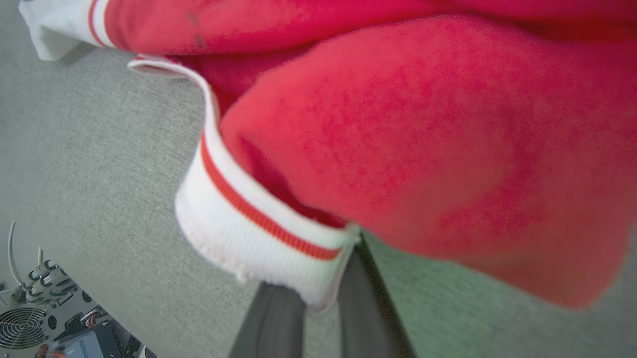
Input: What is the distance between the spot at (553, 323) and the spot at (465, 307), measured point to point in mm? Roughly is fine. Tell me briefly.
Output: Roughly 32 mm.
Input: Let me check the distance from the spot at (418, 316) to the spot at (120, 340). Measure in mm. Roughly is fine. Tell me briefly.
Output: Just about 687 mm.
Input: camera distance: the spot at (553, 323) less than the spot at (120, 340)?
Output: Yes
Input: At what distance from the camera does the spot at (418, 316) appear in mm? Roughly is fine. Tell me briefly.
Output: Close to 99 mm.
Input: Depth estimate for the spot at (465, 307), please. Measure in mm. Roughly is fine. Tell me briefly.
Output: 96 mm.
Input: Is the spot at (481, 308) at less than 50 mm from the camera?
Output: No
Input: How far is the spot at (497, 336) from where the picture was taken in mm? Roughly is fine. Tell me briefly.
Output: Somewhere near 93 mm.
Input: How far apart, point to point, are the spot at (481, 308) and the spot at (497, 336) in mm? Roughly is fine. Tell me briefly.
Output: Close to 13 mm.
